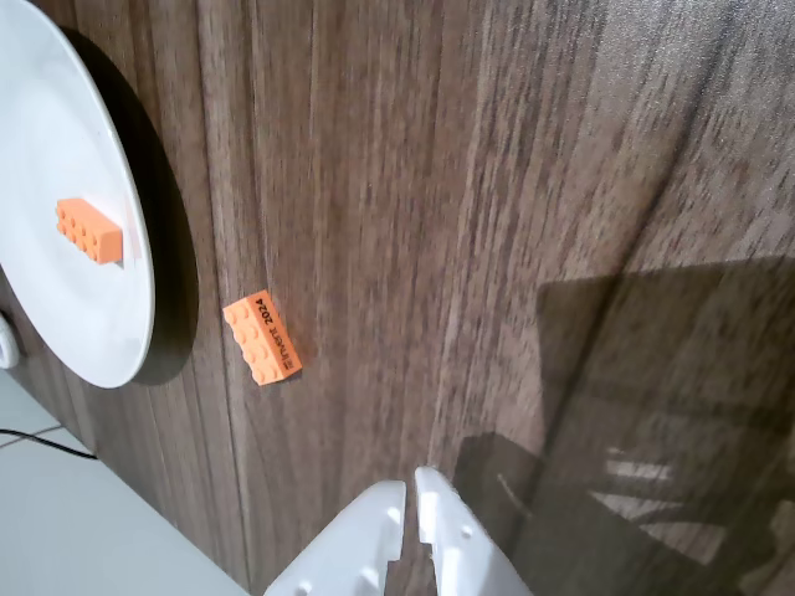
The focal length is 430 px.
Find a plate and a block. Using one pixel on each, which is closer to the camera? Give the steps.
Plate: at (62, 112), depth ~ 20.6 cm
Block: at (263, 337), depth ~ 16.3 cm
Depths: 16.3 < 20.6
Closer to the camera: block
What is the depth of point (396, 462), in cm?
15.6
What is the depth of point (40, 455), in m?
0.431
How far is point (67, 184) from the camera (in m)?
0.230
